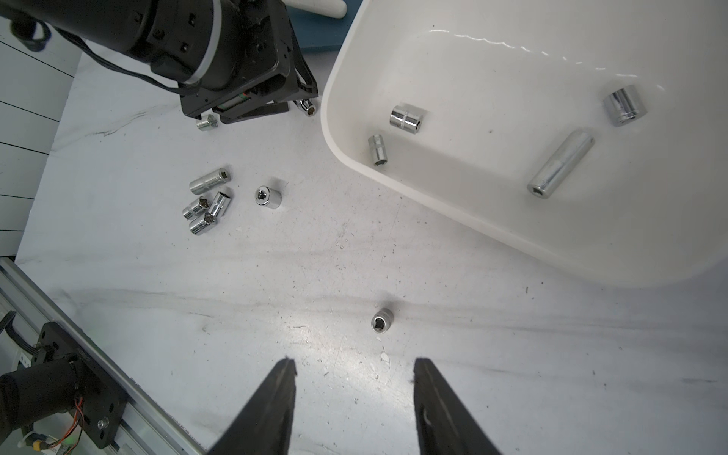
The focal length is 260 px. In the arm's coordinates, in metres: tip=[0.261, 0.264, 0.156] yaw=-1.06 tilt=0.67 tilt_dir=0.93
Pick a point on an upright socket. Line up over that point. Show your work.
Upright socket: at (382, 320)
Where the gripper would land: (404, 312)
Gap right in the image: about -0.016 m
Gap up in the image: about -0.004 m
Image right, in the arm's axes = (cos(yaw), sin(yaw)) = (cos(-1.06), sin(-1.06)) = (0.489, -0.872)
Image up, in the arm's axes = (-sin(yaw), cos(yaw)) = (0.872, 0.489)
Move = gap right * image right + gap up * image up = -0.016 * (0.489, -0.872) + (-0.004) * (0.872, 0.489) = (-0.011, 0.012) m
Goal = tip + move = (0.261, 0.264) + (-0.011, 0.012) = (0.250, 0.276) m
Distance to move = sqrt((-0.011)^2 + 0.012^2) = 0.016 m
Lined up to begin with (within 0.02 m)? 0.016 < 0.02, so yes
